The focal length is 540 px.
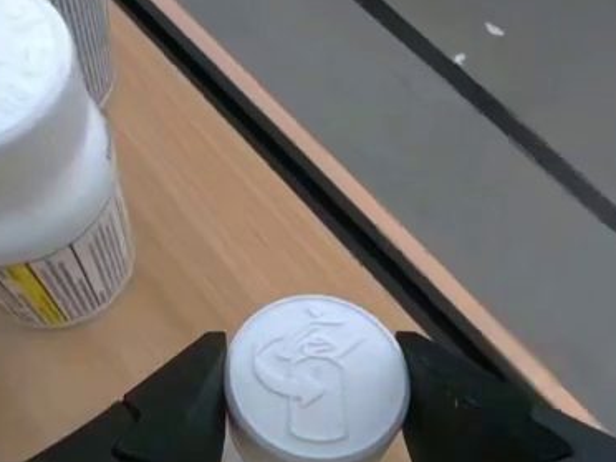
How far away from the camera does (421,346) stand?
0.098 metres

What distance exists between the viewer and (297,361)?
0.094 m

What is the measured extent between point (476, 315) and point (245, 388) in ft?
0.535

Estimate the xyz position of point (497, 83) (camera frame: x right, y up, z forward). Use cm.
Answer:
(48.1, 37.5, 143.2)

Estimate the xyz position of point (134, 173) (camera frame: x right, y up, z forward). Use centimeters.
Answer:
(-6.3, 2.1, 19.1)

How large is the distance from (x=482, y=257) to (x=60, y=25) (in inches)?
47.12

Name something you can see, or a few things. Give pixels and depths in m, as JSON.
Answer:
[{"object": "white cap", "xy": [317, 393], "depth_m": 0.091}]

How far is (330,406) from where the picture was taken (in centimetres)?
8.9

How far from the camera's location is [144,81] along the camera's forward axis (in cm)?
20.7

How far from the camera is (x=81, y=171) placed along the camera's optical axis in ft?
0.369

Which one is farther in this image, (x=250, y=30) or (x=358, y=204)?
(x=250, y=30)

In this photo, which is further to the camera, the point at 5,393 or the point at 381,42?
the point at 381,42

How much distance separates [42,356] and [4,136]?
9.4 centimetres

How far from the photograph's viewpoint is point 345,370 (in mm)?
94

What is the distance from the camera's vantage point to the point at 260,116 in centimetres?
24.3

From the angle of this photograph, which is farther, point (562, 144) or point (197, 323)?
point (562, 144)

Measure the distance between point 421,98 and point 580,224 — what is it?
0.477 metres

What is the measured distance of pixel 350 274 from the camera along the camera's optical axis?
0.625 ft
